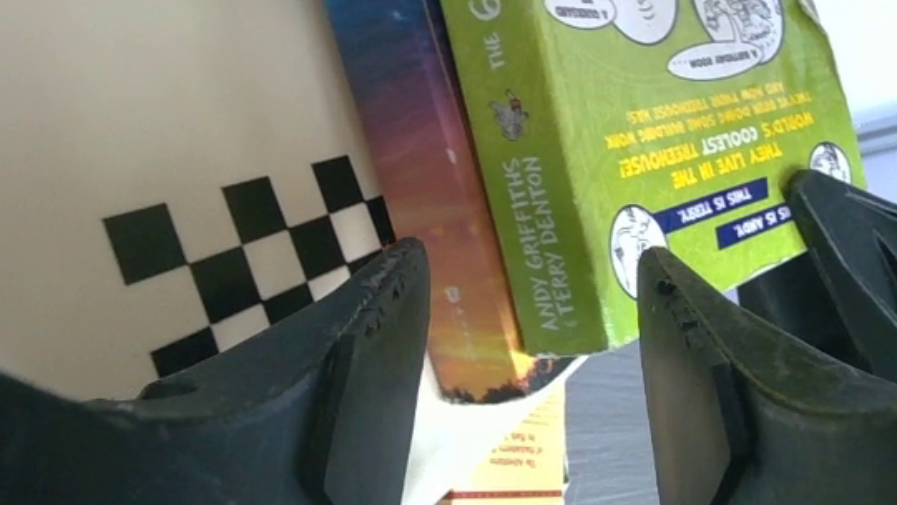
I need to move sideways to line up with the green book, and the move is 0.029 meters to the right.
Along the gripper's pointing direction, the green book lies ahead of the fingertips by 0.056 meters.
